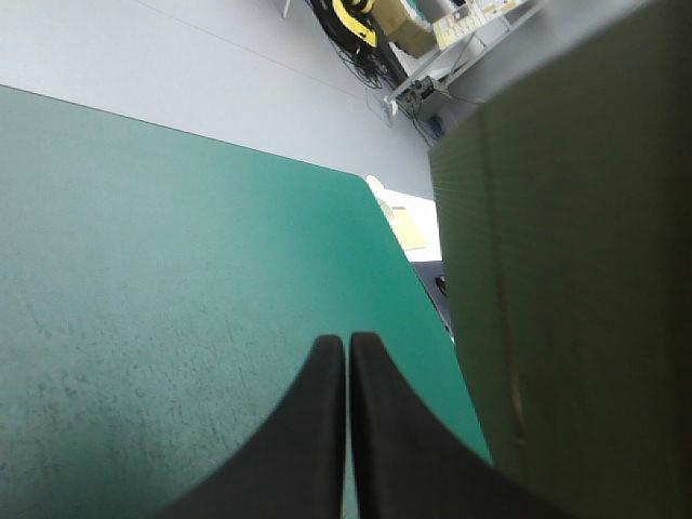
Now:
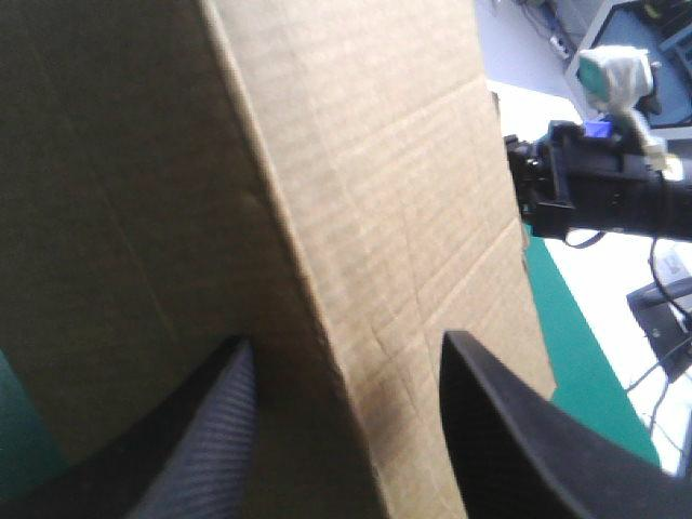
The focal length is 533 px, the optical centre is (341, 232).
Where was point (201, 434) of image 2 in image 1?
on the gripper
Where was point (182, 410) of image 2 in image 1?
on the gripper
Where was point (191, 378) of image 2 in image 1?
on the gripper
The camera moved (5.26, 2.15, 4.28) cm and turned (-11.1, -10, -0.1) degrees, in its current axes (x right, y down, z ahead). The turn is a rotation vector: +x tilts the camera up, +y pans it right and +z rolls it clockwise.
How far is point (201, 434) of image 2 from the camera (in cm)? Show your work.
Same point in image 1: it moves with the camera, so can't triangulate
Depth by eye ~ 8.1 cm
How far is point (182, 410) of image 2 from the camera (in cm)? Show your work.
Same point in image 1: it moves with the camera, so can't triangulate
Depth by eye ~ 8.5 cm
